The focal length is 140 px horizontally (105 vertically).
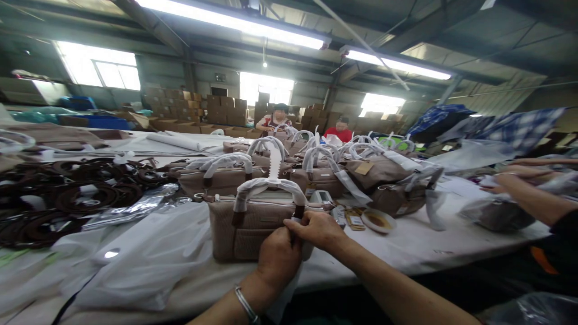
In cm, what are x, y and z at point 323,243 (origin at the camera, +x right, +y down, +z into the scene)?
(6.7, 19.6, 25.6)

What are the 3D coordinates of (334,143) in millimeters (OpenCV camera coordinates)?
(550, -299, 1593)

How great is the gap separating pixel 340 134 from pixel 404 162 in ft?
5.729

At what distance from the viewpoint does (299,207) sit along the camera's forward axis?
32.7 cm

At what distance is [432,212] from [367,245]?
372 mm

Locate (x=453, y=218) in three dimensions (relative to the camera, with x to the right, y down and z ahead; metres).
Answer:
(0.787, 0.344, 0.656)

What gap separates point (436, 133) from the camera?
5.524ft

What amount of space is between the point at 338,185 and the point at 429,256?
0.395 m

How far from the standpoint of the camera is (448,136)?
140.0 cm

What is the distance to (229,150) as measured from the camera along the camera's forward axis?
97.5 cm

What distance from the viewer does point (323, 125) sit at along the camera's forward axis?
605.1 cm

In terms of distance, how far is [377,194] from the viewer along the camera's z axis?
601 mm

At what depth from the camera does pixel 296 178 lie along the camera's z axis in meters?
0.599

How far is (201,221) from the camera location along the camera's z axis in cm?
44.8

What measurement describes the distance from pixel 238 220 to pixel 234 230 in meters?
0.028

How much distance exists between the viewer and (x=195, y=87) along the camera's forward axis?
5632 millimetres

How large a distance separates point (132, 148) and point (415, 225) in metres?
1.689

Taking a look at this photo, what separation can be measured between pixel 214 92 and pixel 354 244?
732.3 centimetres
